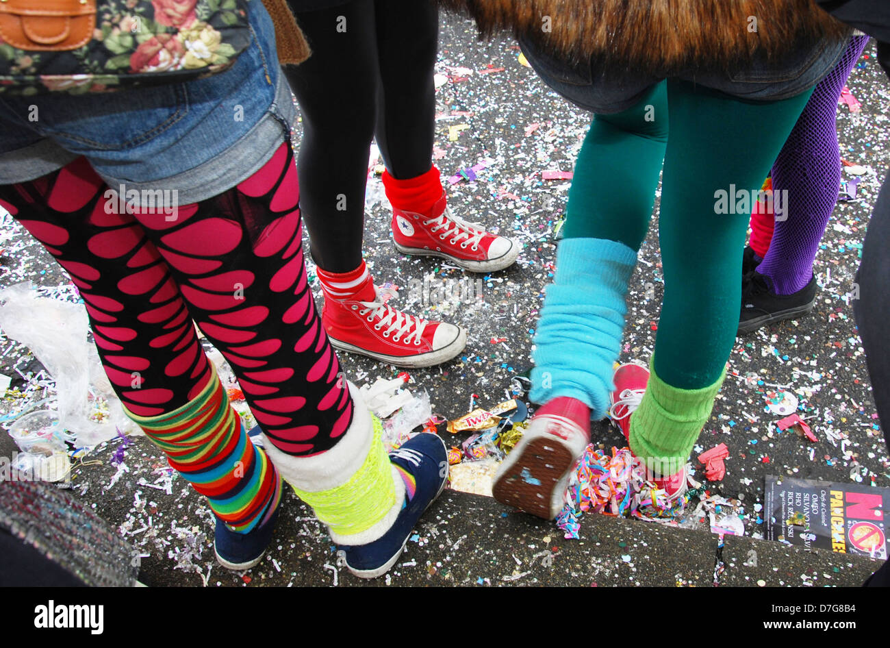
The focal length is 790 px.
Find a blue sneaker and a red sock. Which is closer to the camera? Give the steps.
Blue sneaker: at (426, 490), depth ≈ 128.5 cm
Red sock: at (762, 226), depth ≈ 160.3 cm
Compare the depths: 128.5 < 160.3
Answer: blue sneaker
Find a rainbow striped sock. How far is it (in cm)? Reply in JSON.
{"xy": [217, 457], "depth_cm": 111.5}
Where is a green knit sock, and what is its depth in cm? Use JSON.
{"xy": [669, 422], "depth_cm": 120.3}
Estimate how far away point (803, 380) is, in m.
1.537
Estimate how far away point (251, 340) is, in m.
0.912
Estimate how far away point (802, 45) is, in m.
0.849
